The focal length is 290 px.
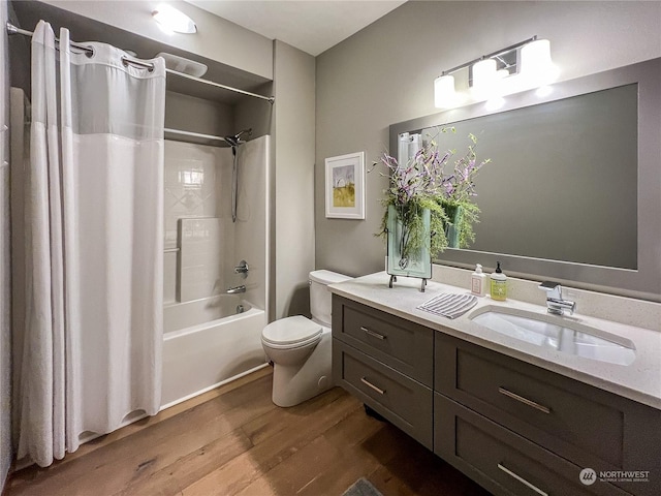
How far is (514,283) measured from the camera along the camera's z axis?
1.38 m

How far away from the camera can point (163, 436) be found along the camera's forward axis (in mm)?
1640

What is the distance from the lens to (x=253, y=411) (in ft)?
6.02

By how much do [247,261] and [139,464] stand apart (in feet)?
4.95

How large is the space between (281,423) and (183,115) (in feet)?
8.56

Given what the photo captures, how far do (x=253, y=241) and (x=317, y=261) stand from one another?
0.58 meters

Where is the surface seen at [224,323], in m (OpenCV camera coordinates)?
(-0.77, 0.55, 2.11)

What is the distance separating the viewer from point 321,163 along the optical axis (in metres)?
2.45

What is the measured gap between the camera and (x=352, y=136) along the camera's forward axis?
2158 millimetres

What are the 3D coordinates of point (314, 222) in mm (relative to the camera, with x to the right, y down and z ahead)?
(-142, -224, 2568)

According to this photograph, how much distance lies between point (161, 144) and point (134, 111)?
0.21m

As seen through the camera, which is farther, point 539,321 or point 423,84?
point 423,84

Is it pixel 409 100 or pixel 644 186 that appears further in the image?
pixel 409 100

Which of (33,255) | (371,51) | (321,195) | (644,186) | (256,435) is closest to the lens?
(644,186)

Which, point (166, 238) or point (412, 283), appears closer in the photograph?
point (412, 283)

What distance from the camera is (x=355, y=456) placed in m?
1.50

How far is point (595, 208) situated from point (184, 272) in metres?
2.79

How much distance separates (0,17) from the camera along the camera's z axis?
1.23m

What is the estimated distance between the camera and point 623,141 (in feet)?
3.65

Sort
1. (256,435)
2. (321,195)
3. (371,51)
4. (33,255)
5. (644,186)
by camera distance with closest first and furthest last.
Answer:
1. (644,186)
2. (33,255)
3. (256,435)
4. (371,51)
5. (321,195)

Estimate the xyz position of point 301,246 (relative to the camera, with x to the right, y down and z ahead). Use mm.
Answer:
(-252, -13, 2490)

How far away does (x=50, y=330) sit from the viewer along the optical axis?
53.4 inches

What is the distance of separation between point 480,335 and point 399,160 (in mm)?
1217
